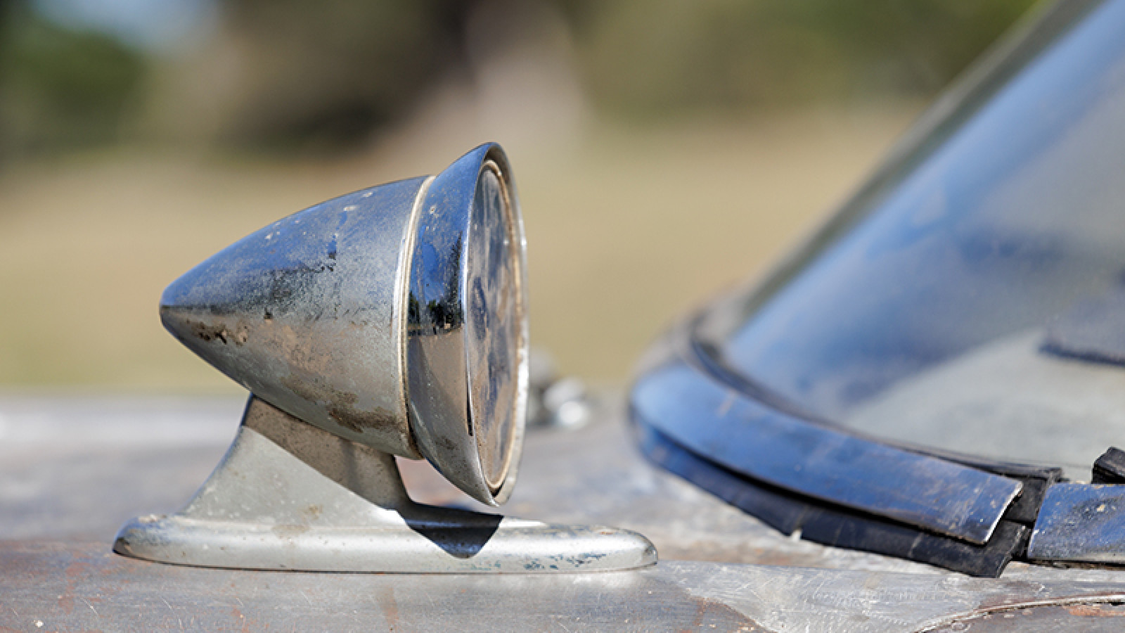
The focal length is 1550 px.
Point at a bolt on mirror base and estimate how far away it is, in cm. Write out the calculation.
Pixel: (352, 518)
Opposite edges: (127, 522), (654, 554)
Size in pixels = sqrt((654 - 127)^2 + (554 - 522)^2) = 528 px
Actual size ≈ 14.9 cm
Distance from the camera = focal length * actual size / size in pixels = 1550 * 14.9 / 528 = 43.7 cm
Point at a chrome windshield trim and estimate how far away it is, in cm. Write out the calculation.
Pixel: (819, 457)
Opposite edges: (630, 393), (998, 518)
Size in pixels = sqrt((998 - 630)^2 + (518 - 393)^2) = 389 px
Actual size ≈ 11.8 cm
Distance from the camera = focal length * actual size / size in pixels = 1550 * 11.8 / 389 = 47.0 cm
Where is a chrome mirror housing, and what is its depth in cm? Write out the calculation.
Pixel: (371, 387)
Opposite edges: (326, 567), (475, 149)
Size in pixels = sqrt((475 - 326)^2 + (567 - 149)^2) = 444 px
Actual size ≈ 12.1 cm
Distance from the camera = focal length * actual size / size in pixels = 1550 * 12.1 / 444 = 42.2 cm
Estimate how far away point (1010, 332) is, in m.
0.489
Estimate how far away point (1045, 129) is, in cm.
52.3
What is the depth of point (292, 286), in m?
0.412
